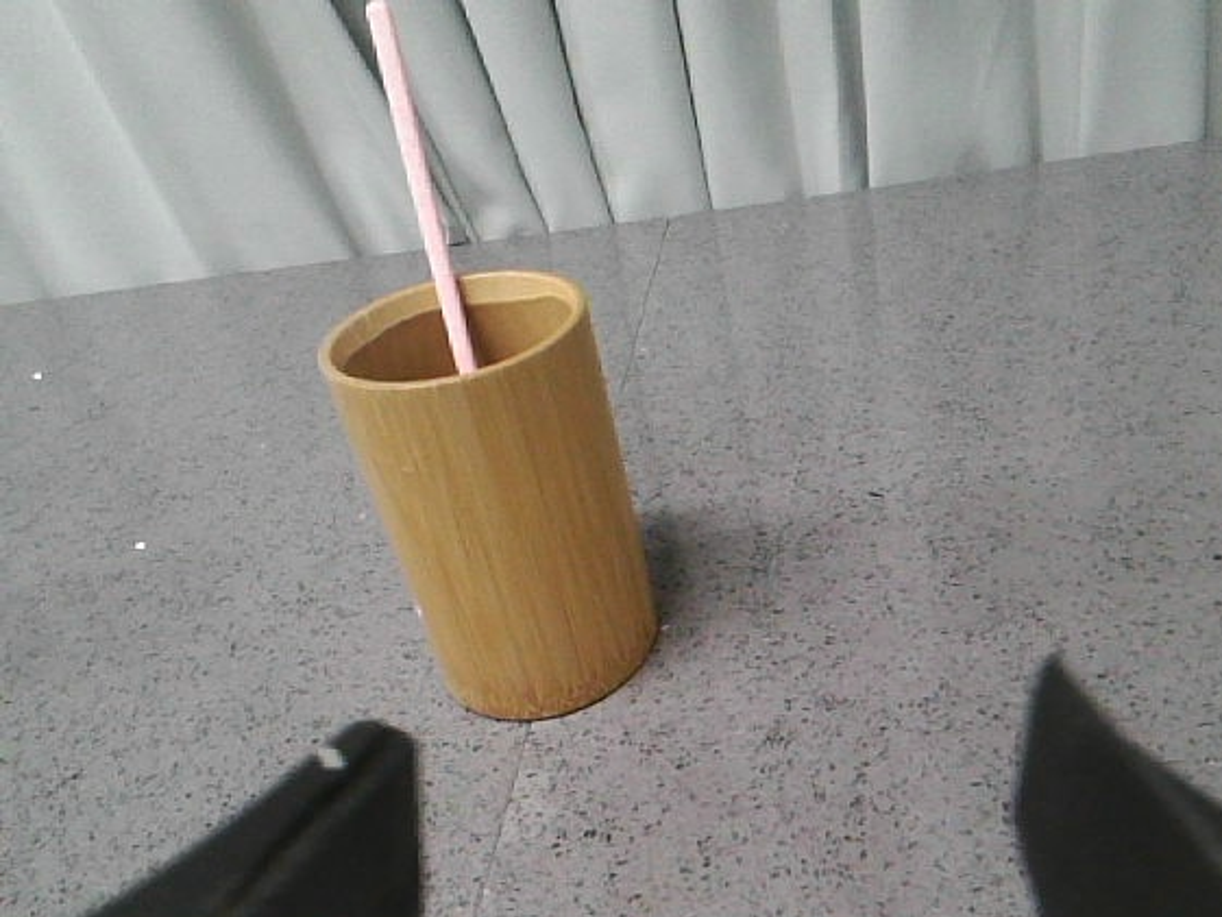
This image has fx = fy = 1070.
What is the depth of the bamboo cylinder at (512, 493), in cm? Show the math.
Physical span ≈ 7.5 cm
Edges: (383, 523), (621, 469)
Apparent span = √((621 − 383)² + (523 − 469)²) = 244 px
Depth = focal length × physical span / apparent span = 1070 × 7.5 / 244 = 32.9 cm
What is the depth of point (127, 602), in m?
0.468
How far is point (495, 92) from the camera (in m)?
0.720
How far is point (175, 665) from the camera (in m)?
0.425
